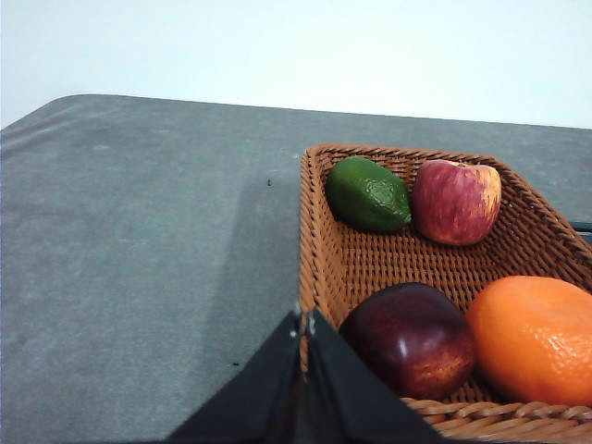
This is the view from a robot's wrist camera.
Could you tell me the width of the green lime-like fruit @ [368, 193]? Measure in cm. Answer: The green lime-like fruit @ [368, 193]: about 5.8 cm.
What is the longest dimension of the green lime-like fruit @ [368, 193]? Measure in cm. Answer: Maybe 8.3 cm.
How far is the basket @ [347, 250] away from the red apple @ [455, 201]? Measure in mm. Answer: About 94 mm.
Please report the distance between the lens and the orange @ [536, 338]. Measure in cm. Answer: About 20.6 cm.
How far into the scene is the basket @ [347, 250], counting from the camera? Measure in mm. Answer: That's 350 mm.
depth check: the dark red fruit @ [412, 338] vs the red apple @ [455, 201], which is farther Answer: The red apple is more distant.
